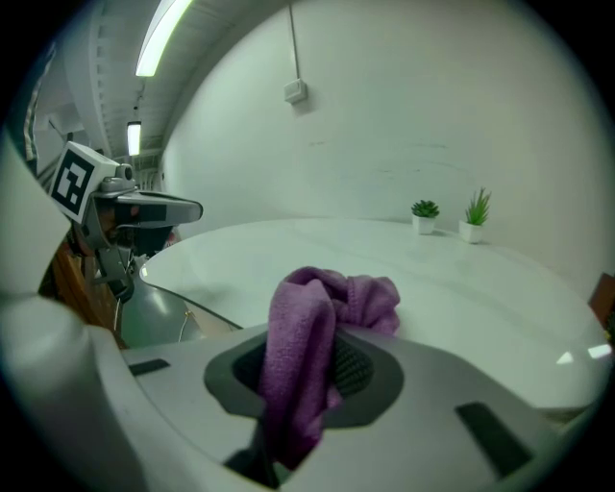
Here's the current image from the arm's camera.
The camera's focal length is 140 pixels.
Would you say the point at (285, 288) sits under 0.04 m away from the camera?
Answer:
no
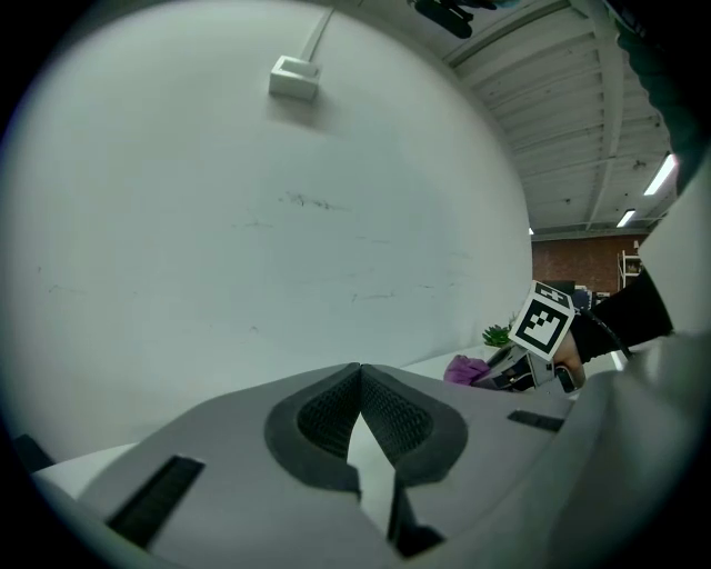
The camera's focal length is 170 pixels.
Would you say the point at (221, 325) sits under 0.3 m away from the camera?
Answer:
yes
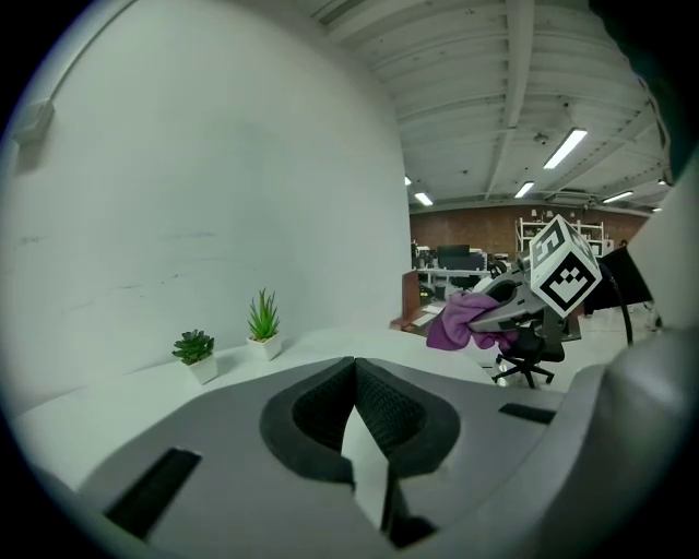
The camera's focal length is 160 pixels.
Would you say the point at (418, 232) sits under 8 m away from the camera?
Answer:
yes
